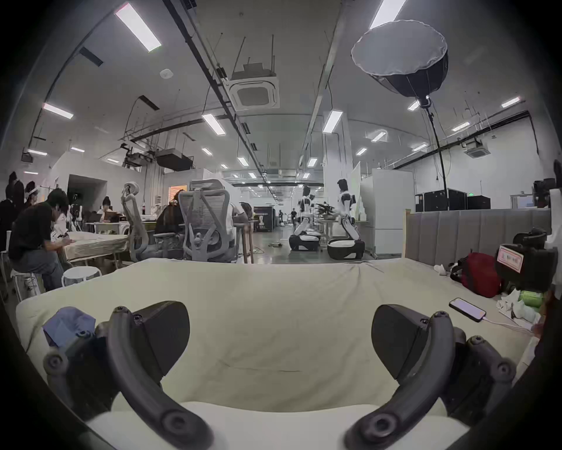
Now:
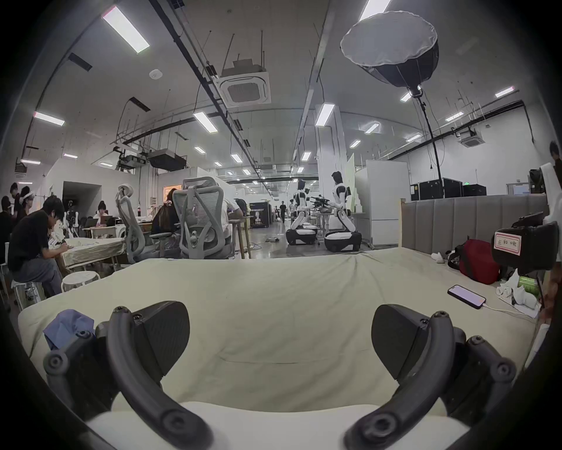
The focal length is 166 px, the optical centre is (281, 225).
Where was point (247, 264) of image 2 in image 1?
[250, 269]
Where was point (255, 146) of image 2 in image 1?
[262, 150]
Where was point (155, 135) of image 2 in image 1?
[163, 134]
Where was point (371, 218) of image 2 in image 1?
[375, 227]
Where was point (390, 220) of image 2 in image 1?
[394, 230]
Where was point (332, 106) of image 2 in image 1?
[340, 113]
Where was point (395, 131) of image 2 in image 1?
[402, 141]
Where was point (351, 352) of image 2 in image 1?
[353, 361]
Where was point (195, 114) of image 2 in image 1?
[204, 116]
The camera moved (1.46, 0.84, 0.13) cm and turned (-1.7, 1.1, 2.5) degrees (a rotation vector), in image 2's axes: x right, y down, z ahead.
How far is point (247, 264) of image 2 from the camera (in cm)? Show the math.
Match in image 1: (250, 269)
Lens distortion: small
With the camera's turn undone = (250, 269) rotated by (1.7, -1.1, -2.5) degrees = (249, 265)
Parallax in x = 249 - 247 = 2 px, too small to triangulate
Depth ≈ 94.4 cm
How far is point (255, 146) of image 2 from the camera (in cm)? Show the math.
Match in image 1: (262, 150)
Lens distortion: too large to triangulate
Depth ≈ 771.2 cm
